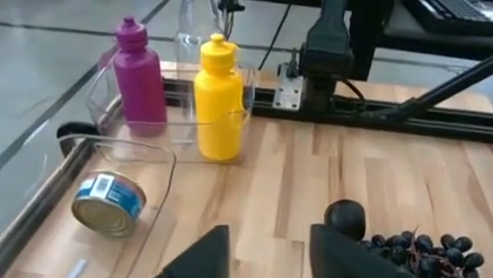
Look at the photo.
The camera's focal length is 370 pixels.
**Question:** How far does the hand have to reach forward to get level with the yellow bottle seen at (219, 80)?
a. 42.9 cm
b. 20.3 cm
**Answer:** a.

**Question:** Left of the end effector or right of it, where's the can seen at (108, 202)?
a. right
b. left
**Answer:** b.

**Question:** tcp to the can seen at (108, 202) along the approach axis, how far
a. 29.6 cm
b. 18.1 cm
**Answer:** a.

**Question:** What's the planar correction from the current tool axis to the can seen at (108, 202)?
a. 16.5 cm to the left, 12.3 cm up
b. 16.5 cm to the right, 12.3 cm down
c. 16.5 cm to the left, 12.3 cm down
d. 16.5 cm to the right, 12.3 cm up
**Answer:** c.

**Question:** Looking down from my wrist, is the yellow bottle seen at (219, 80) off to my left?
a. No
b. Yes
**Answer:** b.

